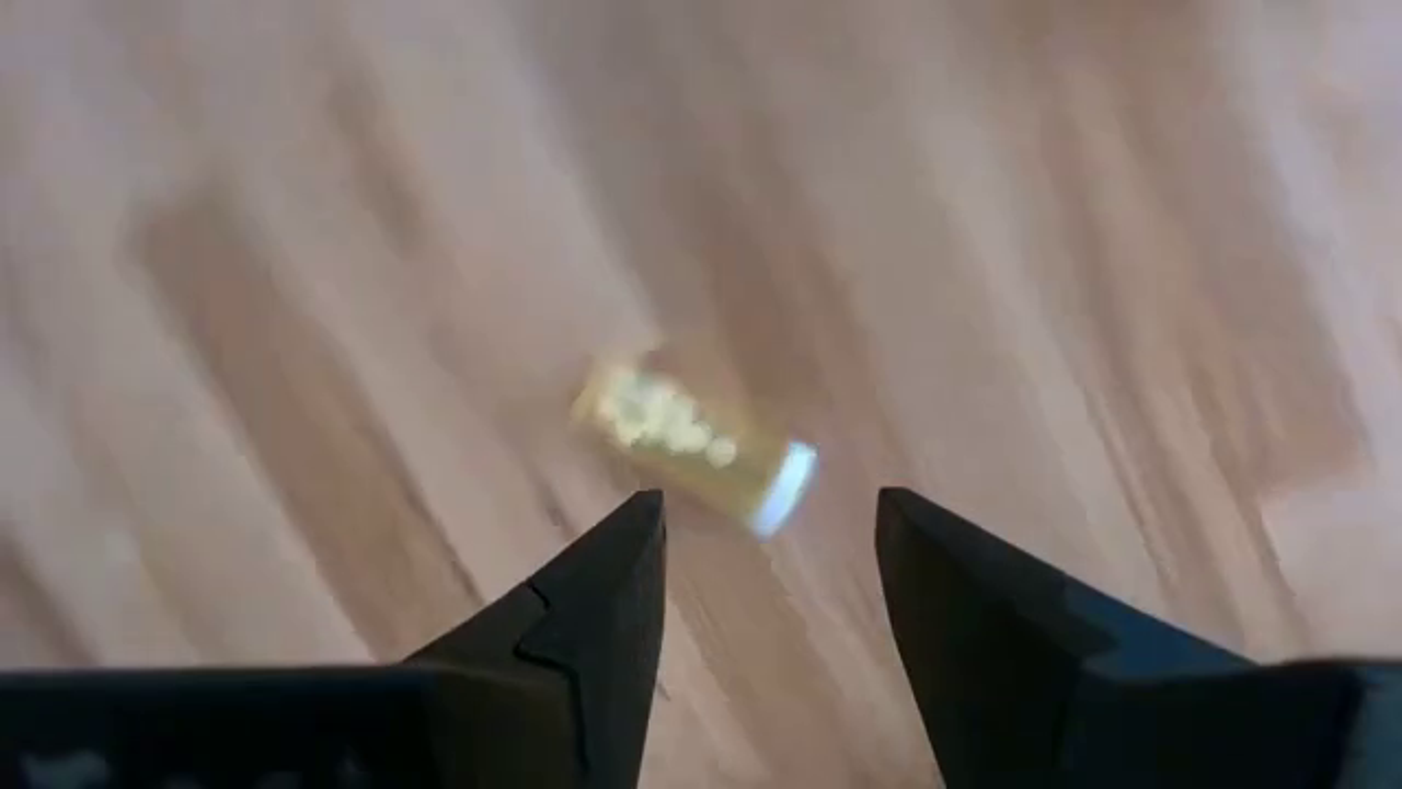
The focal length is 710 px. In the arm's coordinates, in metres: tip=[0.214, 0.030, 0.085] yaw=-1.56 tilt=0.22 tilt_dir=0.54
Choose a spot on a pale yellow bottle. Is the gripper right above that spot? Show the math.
Pale yellow bottle: pixel (708, 448)
Going straight down, the gripper lands at: (790, 403)
Gap right in the image ≈ -0.024 m
Gap up in the image ≈ -0.014 m
Image right, in the arm's axes = (cos(yaw), sin(yaw)) = (cos(-1.56), sin(-1.56)) = (0.011, -1.000)
Image up, in the arm's axes = (-sin(yaw), cos(yaw)) = (1.000, 0.011)
Move = gap right × image right + gap up × image up = -0.024 × (0.011, -1.000) + (-0.014) × (1.000, 0.011) = (-0.014, 0.024) m
New position = tip + move = (0.214, 0.030) + (-0.014, 0.024) = (0.200, 0.054) m
Distance to move = √((-0.014)² + 0.024²) = 0.028 m
Lined up (within 0.02 m)? 0.028 ≥ 0.02, so no
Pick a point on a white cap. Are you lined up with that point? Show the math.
White cap: pixel (800, 461)
Going straight down, the gripper lands at: (790, 403)
Gap right in the image ≈ 0.003 m
Gap up in the image ≈ -0.017 m
Image right, in the arm's axes = (cos(yaw), sin(yaw)) = (cos(-1.56), sin(-1.56)) = (0.011, -1.000)
Image up, in the arm's axes = (-sin(yaw), cos(yaw)) = (1.000, 0.011)
Move = gap right × image right + gap up × image up = 0.003 × (0.011, -1.000) + (-0.017) × (1.000, 0.011) = (-0.017, -0.003) m
New position = tip + move = (0.214, 0.030) + (-0.017, -0.003) = (0.197, 0.027) m
Distance to move = √((-0.017)² + (-0.003)²) = 0.017 m
Lined up (within 0.02 m)? 0.017 < 0.02, so yes
